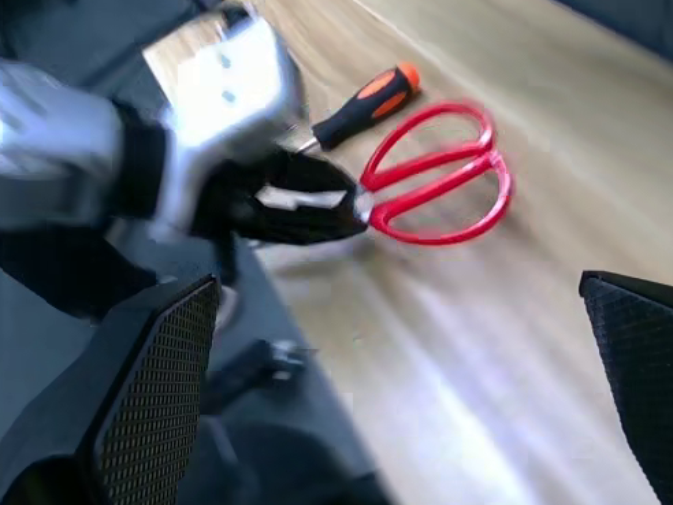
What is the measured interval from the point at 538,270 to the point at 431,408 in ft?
0.319

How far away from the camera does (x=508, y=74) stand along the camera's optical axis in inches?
15.09

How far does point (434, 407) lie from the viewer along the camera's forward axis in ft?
0.925

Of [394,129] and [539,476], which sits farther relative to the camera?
[394,129]

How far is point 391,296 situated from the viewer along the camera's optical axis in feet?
1.059

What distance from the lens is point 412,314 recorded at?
313 mm

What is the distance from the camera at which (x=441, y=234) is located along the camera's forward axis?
33.2cm

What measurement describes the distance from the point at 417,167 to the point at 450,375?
0.122 m

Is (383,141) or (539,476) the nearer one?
(539,476)

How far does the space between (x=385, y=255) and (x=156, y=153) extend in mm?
153

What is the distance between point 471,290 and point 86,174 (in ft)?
0.677

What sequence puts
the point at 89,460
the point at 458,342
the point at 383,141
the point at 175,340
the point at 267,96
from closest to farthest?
the point at 89,460 < the point at 175,340 < the point at 267,96 < the point at 458,342 < the point at 383,141

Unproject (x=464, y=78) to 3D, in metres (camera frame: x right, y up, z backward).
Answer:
(0.095, 0.129, -0.395)

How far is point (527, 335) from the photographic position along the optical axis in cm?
28.4

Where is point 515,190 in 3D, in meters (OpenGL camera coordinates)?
(0.111, 0.038, -0.331)

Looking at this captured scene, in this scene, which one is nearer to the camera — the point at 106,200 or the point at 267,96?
the point at 267,96

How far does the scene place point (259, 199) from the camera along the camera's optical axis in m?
0.271

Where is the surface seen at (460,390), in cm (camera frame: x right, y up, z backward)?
(6.5, -7.2, -28.2)

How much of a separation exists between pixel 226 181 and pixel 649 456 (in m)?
0.213

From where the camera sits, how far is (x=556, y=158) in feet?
1.092

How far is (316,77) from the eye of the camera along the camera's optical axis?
1.485ft

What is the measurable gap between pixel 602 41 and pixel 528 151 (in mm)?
107

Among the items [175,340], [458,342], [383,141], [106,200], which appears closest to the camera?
[175,340]
